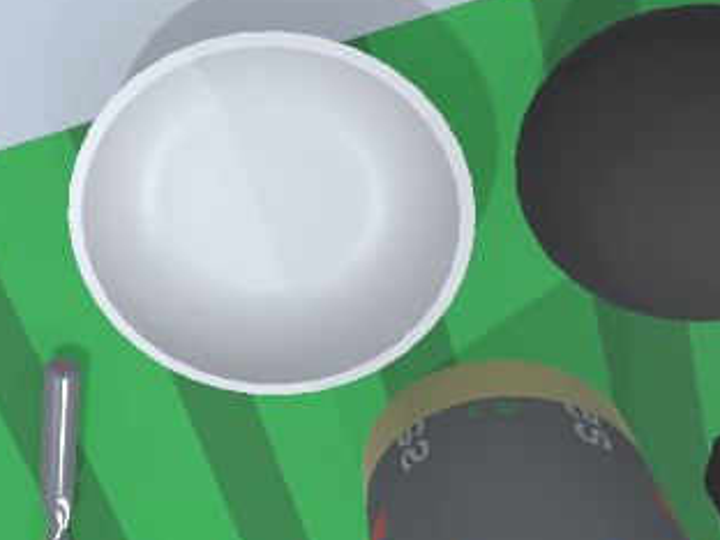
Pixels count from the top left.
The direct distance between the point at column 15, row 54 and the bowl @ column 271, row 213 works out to 7.0 centimeters.
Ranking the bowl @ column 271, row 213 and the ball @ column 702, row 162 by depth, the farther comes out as the bowl.
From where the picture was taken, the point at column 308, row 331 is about 21.1 centimeters away.
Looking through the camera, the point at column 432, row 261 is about 19.8 centimeters away.
